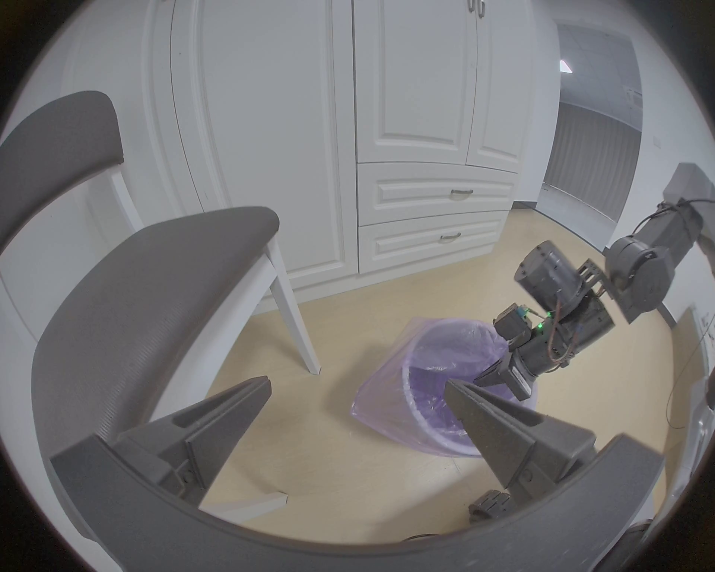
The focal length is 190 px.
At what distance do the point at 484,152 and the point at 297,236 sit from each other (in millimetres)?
710

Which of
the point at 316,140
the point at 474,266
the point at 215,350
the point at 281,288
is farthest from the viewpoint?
the point at 474,266

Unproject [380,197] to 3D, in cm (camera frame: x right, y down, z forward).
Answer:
(6.6, -25.8, 53.0)

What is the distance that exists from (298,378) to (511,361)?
490 mm

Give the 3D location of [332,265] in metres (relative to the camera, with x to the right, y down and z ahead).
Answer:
(-0.081, -0.070, 0.629)

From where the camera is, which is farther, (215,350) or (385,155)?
(385,155)

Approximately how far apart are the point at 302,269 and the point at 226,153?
0.38m

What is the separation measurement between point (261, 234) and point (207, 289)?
88 millimetres

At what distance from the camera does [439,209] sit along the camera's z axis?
62.5 centimetres

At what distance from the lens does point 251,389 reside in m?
0.08

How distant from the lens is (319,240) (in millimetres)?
553

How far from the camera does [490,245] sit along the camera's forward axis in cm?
88.2

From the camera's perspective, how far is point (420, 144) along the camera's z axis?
458 mm

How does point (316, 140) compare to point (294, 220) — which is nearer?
point (316, 140)

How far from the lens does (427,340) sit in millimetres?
321

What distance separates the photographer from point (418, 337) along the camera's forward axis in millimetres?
310

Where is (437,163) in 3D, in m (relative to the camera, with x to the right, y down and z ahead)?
(0.248, -0.381, 0.509)

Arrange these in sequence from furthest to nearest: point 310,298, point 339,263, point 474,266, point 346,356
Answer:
point 474,266 > point 310,298 > point 339,263 > point 346,356

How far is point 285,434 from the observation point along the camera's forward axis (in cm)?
37.7

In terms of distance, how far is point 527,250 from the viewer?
3.291ft

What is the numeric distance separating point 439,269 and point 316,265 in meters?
0.55

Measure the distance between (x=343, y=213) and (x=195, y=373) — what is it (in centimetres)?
50.0

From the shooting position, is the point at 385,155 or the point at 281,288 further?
the point at 385,155
